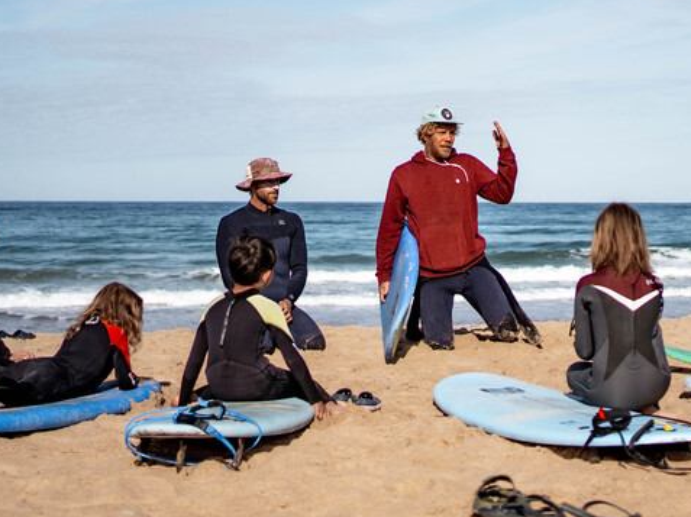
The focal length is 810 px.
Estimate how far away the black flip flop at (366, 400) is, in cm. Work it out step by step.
Endpoints: (353, 395), (380, 409)
Actual size ≈ 19.6 cm
Size in the image = √((380 - 353)² + (409 - 395)²) = 30 px
Distance from the camera = focal length · actual size / size in the image = 810 · 19.6 / 30 = 529.2 cm
